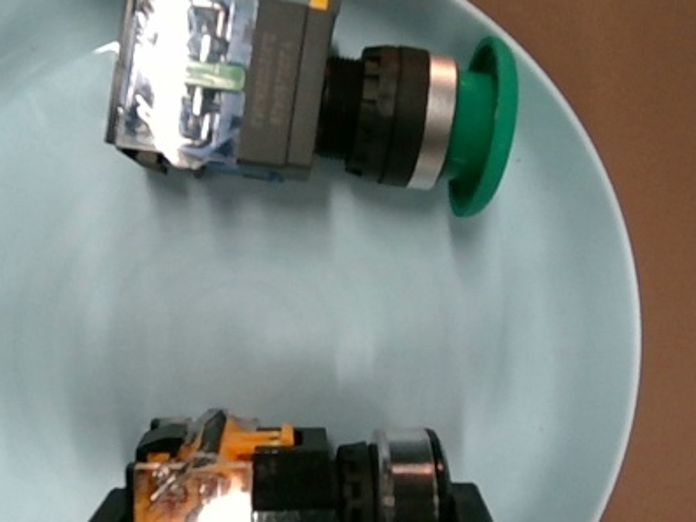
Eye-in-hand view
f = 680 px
ok so the point at (260, 118) and the point at (251, 358), which one is further away from the camera in this shot
point at (251, 358)
Estimate depth: the orange switch at (281, 519). Measure in metres. Number only.
0.137
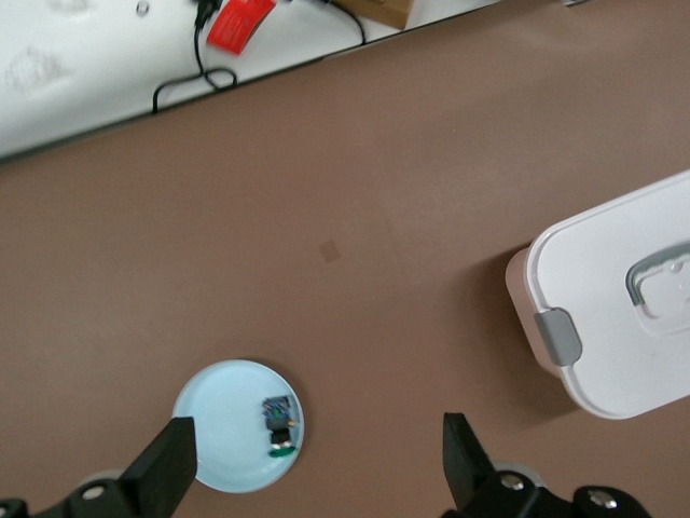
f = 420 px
ok so the point at (547, 237) and the point at (549, 141), which one is further away from the camera in this shot
point at (549, 141)
Estimate depth: the light blue plate at (216, 433). Measure in metres. Number only.
0.602
